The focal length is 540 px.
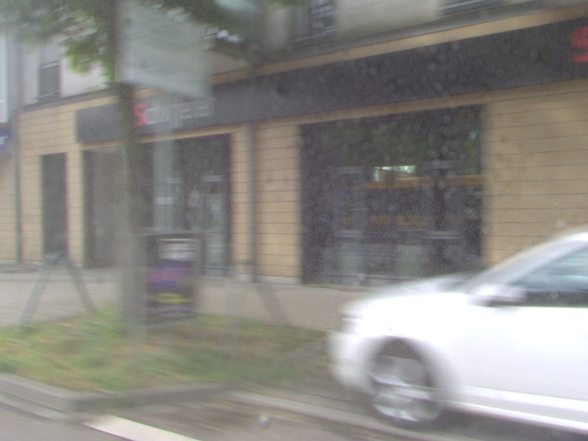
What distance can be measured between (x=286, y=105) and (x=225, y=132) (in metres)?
1.78

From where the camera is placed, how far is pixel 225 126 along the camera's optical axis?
1153 cm

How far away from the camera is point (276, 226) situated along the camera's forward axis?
10761mm

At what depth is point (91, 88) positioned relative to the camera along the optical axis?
6433 millimetres

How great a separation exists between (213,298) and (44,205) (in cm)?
885

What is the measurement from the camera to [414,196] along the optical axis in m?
17.3

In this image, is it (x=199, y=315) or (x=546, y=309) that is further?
(x=199, y=315)

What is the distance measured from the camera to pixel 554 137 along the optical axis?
761 cm

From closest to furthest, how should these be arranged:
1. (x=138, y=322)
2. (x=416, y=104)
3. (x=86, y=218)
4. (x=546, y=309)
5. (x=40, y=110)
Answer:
(x=546, y=309) → (x=138, y=322) → (x=416, y=104) → (x=86, y=218) → (x=40, y=110)

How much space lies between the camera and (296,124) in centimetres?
1043

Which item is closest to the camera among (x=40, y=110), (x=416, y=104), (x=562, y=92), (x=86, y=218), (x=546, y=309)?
(x=546, y=309)

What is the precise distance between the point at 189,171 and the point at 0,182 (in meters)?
6.35

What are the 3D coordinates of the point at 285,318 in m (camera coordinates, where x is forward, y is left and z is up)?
(7.19, 0.09, -1.25)

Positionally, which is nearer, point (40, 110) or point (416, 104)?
point (416, 104)

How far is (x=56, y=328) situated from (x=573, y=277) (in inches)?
232

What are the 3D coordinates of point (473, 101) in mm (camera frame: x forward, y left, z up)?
(8320, -2842, 1807)

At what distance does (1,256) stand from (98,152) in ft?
16.6

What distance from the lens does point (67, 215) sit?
54.5 ft

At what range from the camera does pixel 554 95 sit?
7.60 meters

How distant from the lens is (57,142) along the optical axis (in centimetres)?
1532

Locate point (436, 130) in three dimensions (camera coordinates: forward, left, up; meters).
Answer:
(13.98, -3.78, 2.27)

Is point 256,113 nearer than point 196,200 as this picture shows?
Yes

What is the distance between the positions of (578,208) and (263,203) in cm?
587
